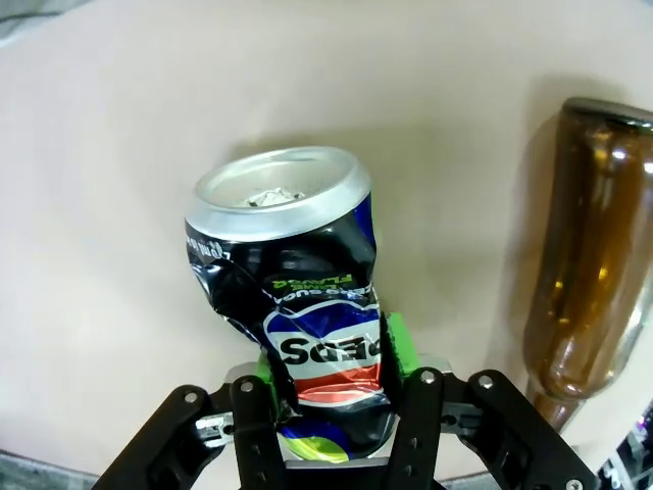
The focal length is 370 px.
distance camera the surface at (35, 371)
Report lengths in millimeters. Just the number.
175
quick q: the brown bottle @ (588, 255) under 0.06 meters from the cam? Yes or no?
no
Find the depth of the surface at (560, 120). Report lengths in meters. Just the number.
0.108
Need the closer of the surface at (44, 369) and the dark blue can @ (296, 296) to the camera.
dark blue can @ (296, 296)
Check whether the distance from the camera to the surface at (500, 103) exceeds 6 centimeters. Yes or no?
yes
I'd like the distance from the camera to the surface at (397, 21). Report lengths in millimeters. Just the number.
99
